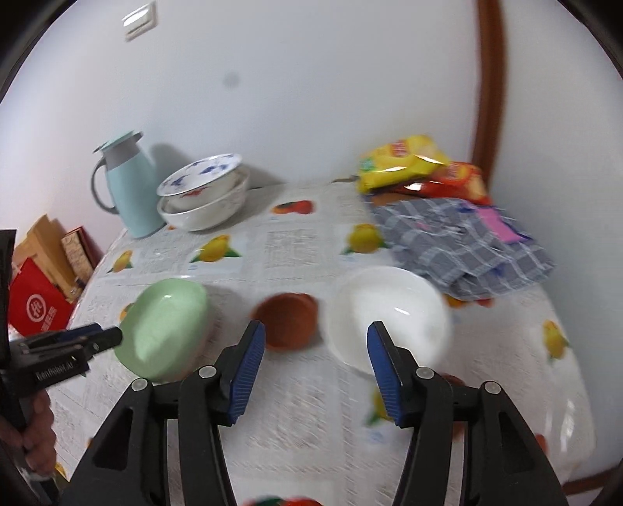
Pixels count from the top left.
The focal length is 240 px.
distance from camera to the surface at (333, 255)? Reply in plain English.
The z-distance from the camera to the surface at (333, 255) is 13.9 inches.
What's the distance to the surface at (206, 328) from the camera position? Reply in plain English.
The surface at (206, 328) lies at roughly 9.4 inches from the camera.
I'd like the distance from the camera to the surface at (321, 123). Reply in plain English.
The camera is separated from the surface at (321, 123) by 18.2 inches.
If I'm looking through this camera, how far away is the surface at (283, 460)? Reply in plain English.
In this image, the depth of the surface at (283, 460) is roughly 6.6 inches.
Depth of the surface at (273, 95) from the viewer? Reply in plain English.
The estimated depth of the surface at (273, 95) from the camera is 16.0 inches.
